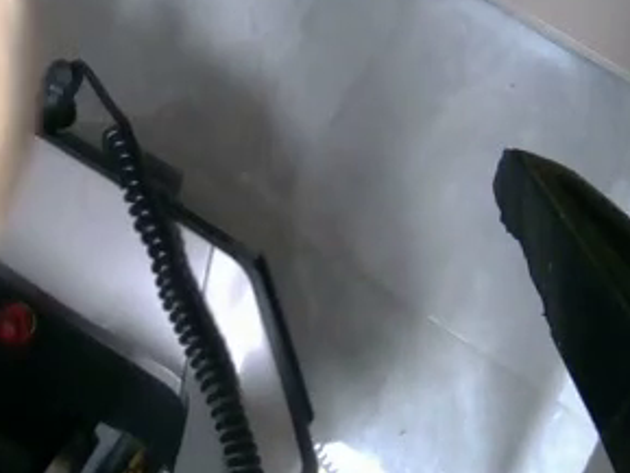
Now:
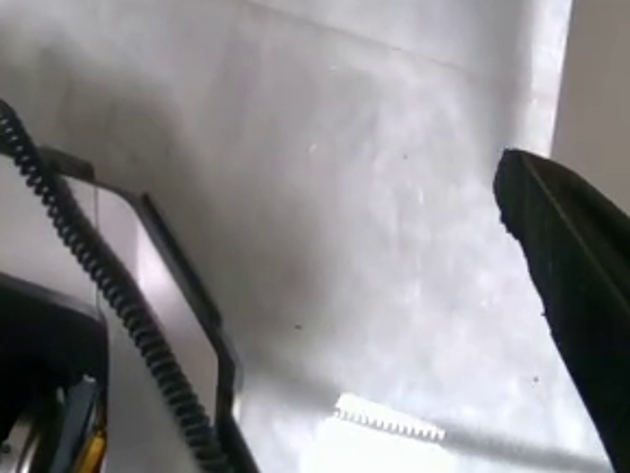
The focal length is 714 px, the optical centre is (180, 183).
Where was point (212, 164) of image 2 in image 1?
[311, 198]
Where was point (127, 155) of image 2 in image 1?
[218, 166]
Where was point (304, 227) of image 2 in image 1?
[396, 291]
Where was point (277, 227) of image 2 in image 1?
[367, 284]
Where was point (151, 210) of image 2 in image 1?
[264, 277]
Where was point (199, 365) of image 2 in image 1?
[280, 462]
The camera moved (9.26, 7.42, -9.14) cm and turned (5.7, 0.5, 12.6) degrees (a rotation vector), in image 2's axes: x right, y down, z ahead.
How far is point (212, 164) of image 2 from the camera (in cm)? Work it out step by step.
Match in image 1: (311, 198)
Lens distortion: small
Corrected for the turn = (311, 198) rotated by (-5.7, -0.5, -12.6) degrees = (313, 240)
Parallax in x = 313 - 212 = 101 px
Pixels from centre = 313 - 180 = 133 px
Depth = (focal length × move right - pixels from centre × move ahead) / parallax = (714 × 9.26 - 133 × (-9.14)) / 101 = (6611.64 - (-1215.62)) / 101 = 7827.26 / 101 = 77.5 cm
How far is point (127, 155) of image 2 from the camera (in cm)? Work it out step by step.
Match in image 1: (218, 166)
Lens distortion: small
Corrected for the turn = (218, 166) rotated by (-5.7, -0.5, -12.6) degrees = (215, 229)
Parallax in x = 215 - 127 = 88 px
Pixels from centre = 215 - 180 = 35 px
Depth = (focal length × move right - pixels from centre × move ahead) / parallax = (714 × 9.26 - 35 × (-9.14)) / 88 = (6611.64 - (-319.9)) / 88 = 6931.54 / 88 = 78.8 cm
